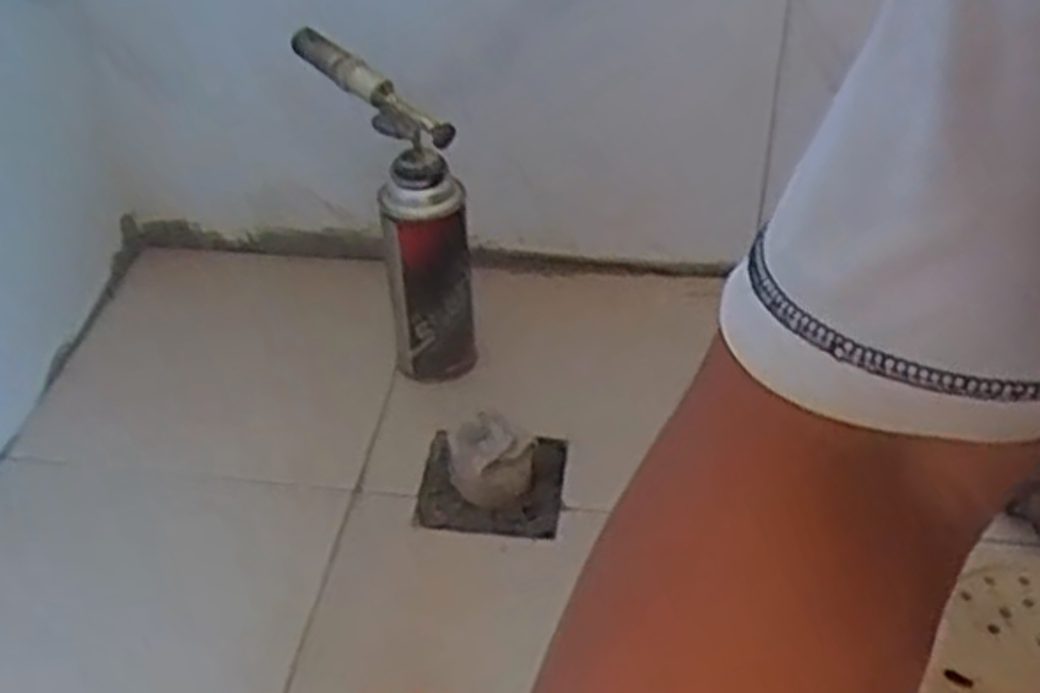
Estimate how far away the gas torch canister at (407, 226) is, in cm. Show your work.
Endpoints: (316, 31), (435, 382)
Physical size ≈ 29.3 cm
Apparent size = √((435 - 316)² + (382 - 31)²) = 371 px
Focal length ≈ 1100 px
Depth = focal length × physical size / apparent size = 1100 × 29.3 / 371 = 86.9 cm
